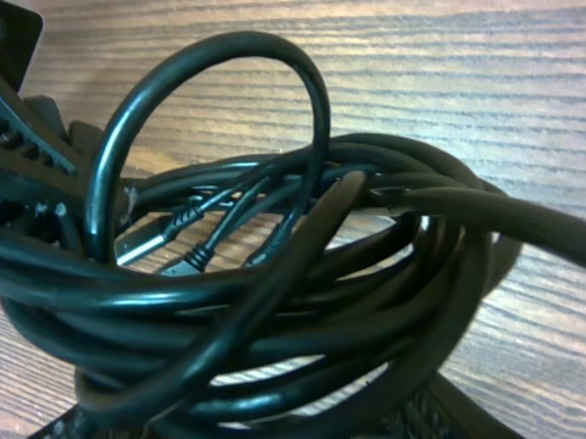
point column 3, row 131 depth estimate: 109 millimeters
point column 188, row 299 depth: 71 millimeters
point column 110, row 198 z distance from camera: 84 millimeters
